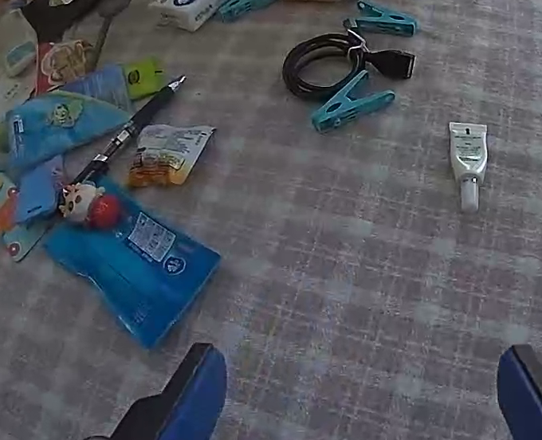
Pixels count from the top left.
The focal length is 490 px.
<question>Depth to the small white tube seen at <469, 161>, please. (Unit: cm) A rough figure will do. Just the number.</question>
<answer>26</answer>
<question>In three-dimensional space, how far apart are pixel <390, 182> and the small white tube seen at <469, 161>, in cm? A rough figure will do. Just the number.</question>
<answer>5</answer>
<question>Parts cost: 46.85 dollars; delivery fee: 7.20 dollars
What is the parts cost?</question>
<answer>46.85 dollars</answer>
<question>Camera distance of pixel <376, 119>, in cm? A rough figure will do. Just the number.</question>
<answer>30</answer>
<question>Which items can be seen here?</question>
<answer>Packets, pen, small figure, black cable, teal clips, white tube</answer>
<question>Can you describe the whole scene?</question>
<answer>A grey checked cloth covers the surface. Packets, a dark pen and a small figure are gathered on the left, while a coiled black cable, teal clips and a small white tube lie farther up and to the right. Two dark and blue gripper fingers reach in from the bottom corners.</answer>
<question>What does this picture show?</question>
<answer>It shows a checked cloth surface with small household items scattered on it, seen from a camera near a gripper.</answer>
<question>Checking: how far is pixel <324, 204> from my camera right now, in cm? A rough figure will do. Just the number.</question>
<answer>28</answer>
